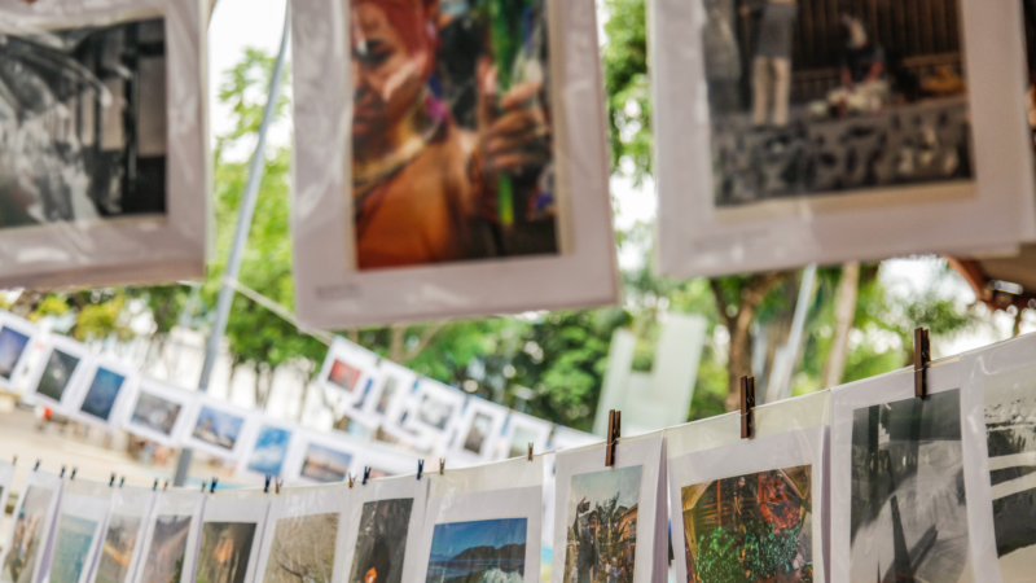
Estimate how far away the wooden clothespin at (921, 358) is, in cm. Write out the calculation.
Endpoints: (922, 327), (921, 398)
True span ~ 12.6 cm
Apparent span = sqrt((922 - 921)**2 + (398 - 327)**2) = 71 px
Focal length ~ 850 px
Distance = focal length * true span / apparent span = 850 * 12.6 / 71 = 150.8 cm
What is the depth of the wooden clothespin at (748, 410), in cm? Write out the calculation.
Endpoints: (747, 375), (747, 438)
True span ~ 13.1 cm
Apparent span = 438 - 375 = 63 px
Distance = focal length * true span / apparent span = 850 * 13.1 / 63 = 176.7 cm
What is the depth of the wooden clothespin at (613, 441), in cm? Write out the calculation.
Endpoints: (616, 410), (610, 466)
True span ~ 14.3 cm
Apparent span = sqrt((616 - 610)**2 + (466 - 410)**2) = 56 px
Distance = focal length * true span / apparent span = 850 * 14.3 / 56 = 217.1 cm
